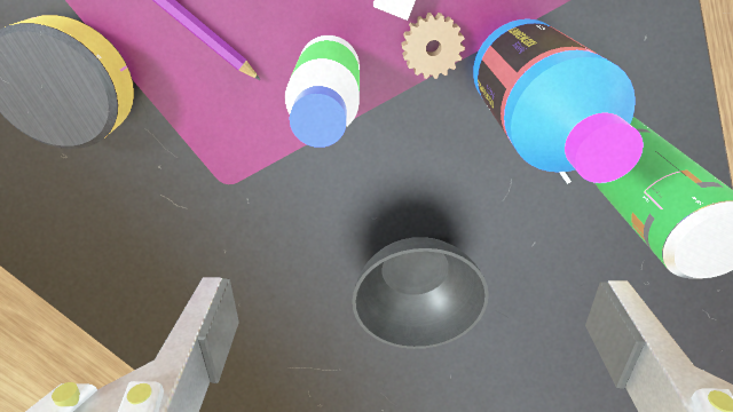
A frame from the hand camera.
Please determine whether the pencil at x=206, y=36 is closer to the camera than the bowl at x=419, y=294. Yes
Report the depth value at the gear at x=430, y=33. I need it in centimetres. 31.0
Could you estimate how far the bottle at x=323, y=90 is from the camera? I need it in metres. 0.241
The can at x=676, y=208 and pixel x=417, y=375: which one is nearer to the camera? can at x=676, y=208
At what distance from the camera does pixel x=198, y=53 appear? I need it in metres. 0.327
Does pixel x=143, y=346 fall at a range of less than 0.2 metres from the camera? No
